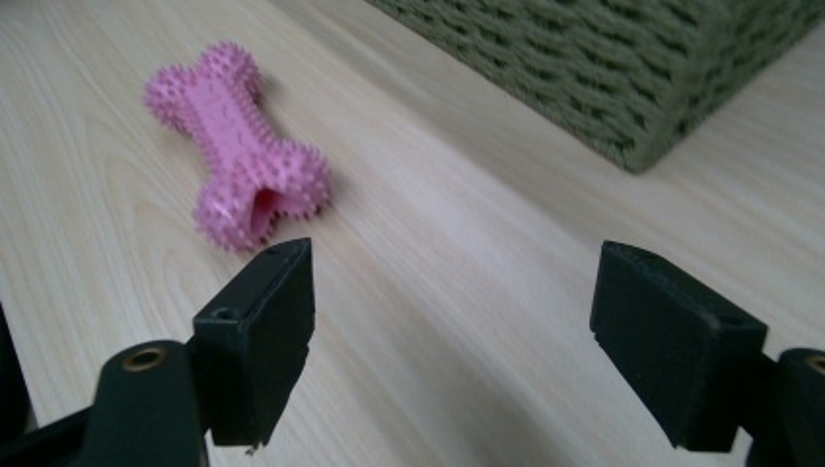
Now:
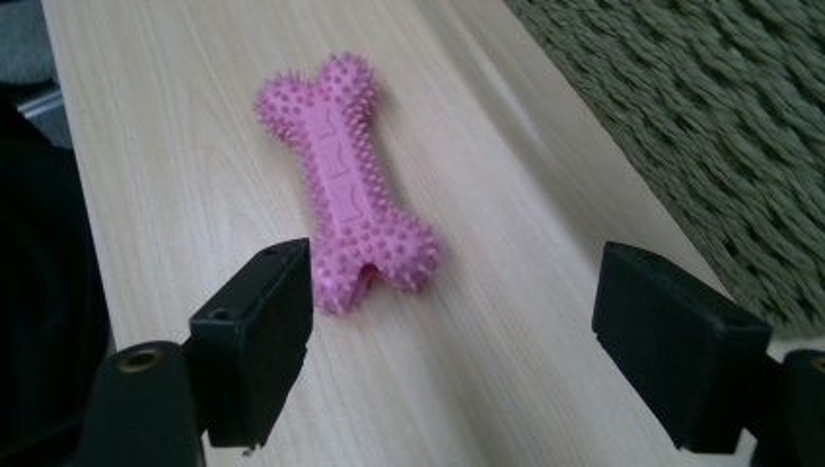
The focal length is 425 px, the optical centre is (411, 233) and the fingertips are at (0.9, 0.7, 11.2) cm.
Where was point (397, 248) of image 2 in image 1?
[285, 165]
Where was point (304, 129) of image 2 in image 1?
[190, 102]
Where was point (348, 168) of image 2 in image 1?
[233, 120]
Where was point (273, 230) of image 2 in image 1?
[179, 208]
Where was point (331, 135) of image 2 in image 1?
[215, 101]
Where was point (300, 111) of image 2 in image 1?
[185, 91]
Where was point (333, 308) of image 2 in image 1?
[234, 233]
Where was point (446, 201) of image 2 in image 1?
[337, 145]
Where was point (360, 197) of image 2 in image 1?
[247, 137]
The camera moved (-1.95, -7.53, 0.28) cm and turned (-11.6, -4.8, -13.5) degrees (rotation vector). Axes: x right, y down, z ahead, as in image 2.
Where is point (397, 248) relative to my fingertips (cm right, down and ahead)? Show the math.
Same point in image 1: (285, 165)
Lens distortion: small
With the camera's turn undone = (285, 165) rotated by (11.6, 4.8, 13.5) degrees = (347, 50)
Parallax in y = 50 − 248 = -198 px
Pixels from centre = 50 − 233 = -183 px
Depth = (focal length × move down − pixels from centre × move ahead) / parallax = (425 × (-7.53) − (-183) × 0.28) / (-198) = (-3200.25 − (-51.24)) / (-198) = -3149.01 / (-198) = 15.9 cm
Right of the camera = (x − centre x) × depth / focal length = (397 − 411) × 15.9 / 425 = -0.5 cm
Down from the camera = (y − centre y) × depth / focal length = (248 − 233) × 15.9 / 425 = 0.6 cm
From the fingertips = (right, down, depth) − fingertips = (-0.5, 0.6, 15.9) − (0.9, 0.7, 11.2) = (-1.4, -0.1, 4.7) cm
If I closed now, would that point be between the fingertips? no
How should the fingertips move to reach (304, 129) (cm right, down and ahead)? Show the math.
Same point in image 1: (190, 102)
Lens distortion: small
With the camera's turn undone = (190, 102) rotated by (11.6, 4.8, 13.5) degrees = (263, -41)
Parallax in y = -41 − 129 = -170 px
Pixels from centre = -41 − 233 = -274 px
Depth = (focal length × move down − pixels from centre × move ahead) / parallax = (425 × (-7.53) − (-274) × 0.28) / (-170) = (-3200.25 − (-76.72)) / (-170) = -3123.53 / (-170) = 18.4 cm
Right of the camera = (x − centre x) × depth / focal length = (304 − 411) × 18.4 / 425 = -4.6 cm
Down from the camera = (y − centre y) × depth / focal length = (129 − 233) × 18.4 / 425 = -4.5 cm
From the fingertips = (right, down, depth) − fingertips = (-4.6, -4.5, 18.4) − (0.9, 0.7, 11.2) = (-5.5, -5.2, 7.2) cm
If I closed now, would that point be between the fingertips? no
